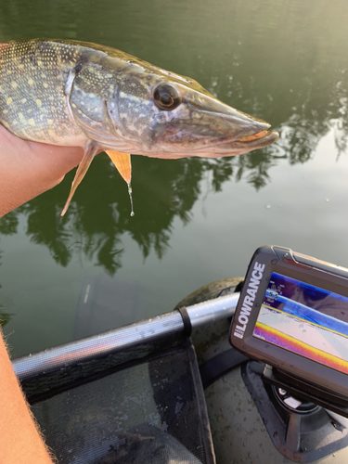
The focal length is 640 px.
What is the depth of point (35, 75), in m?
0.966
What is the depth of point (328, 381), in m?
0.848
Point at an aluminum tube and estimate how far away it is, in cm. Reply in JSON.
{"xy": [124, 336], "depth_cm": 100.2}
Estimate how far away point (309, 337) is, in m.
0.872
